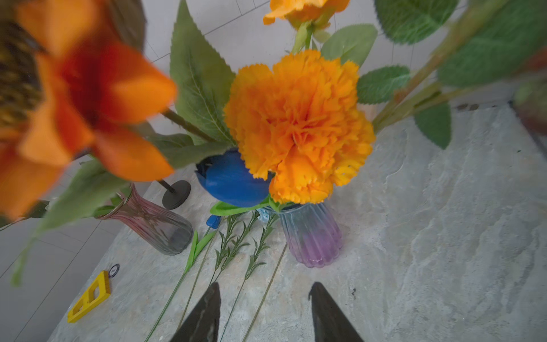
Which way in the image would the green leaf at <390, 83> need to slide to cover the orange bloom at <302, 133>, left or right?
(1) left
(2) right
(1) left
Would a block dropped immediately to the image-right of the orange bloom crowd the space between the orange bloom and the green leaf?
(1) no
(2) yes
(2) yes
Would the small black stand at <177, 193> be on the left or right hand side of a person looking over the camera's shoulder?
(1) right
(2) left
(2) left
